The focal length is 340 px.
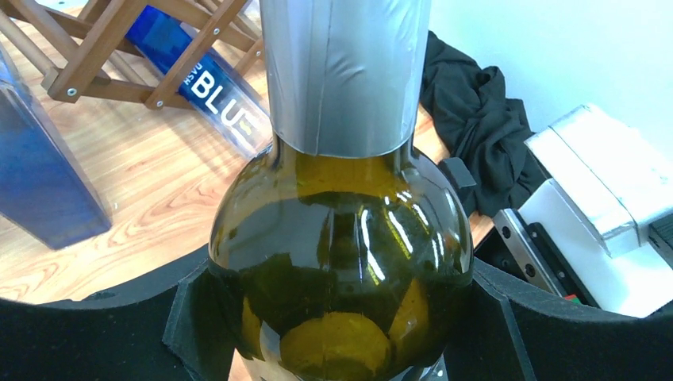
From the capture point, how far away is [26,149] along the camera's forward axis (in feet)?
0.736

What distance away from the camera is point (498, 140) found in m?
0.589

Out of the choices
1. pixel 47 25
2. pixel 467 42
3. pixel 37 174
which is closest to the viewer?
pixel 37 174

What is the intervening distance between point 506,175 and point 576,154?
19.36 inches

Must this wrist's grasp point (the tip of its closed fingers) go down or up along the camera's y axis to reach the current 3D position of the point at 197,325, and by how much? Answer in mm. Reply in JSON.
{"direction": "down", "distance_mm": 18}

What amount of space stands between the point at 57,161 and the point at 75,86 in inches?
2.93

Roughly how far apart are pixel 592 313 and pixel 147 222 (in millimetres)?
448

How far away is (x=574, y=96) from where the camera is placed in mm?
688

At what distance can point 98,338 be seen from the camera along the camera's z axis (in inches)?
2.24

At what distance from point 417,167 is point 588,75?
76.0cm

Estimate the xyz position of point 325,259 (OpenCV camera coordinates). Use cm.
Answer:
(-0.4, 1.4, 7.4)

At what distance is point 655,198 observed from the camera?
0.310 ft

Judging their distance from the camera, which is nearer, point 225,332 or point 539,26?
point 225,332

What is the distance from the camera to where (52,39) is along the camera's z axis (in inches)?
11.60

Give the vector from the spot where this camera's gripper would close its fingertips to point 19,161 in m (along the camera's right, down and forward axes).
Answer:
(-0.218, -0.041, 0.080)

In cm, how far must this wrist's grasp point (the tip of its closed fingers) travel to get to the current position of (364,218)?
7.6

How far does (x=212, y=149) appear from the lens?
0.479 metres

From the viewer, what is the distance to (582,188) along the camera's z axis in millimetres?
106

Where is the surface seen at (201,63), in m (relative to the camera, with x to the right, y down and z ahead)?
(-0.169, -0.155, 0.406)

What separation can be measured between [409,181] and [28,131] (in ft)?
0.836

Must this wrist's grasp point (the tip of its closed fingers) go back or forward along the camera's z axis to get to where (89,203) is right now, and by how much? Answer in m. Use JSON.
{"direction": "forward", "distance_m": 0.172}

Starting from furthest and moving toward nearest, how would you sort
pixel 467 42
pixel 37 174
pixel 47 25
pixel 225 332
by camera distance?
pixel 467 42 > pixel 47 25 > pixel 37 174 > pixel 225 332

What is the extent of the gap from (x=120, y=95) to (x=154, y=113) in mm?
130

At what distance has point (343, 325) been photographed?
0.250 feet

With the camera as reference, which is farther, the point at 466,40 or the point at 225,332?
the point at 466,40

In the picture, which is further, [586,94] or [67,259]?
[586,94]

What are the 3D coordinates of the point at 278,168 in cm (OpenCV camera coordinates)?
(-1.5, -0.6, 7.9)
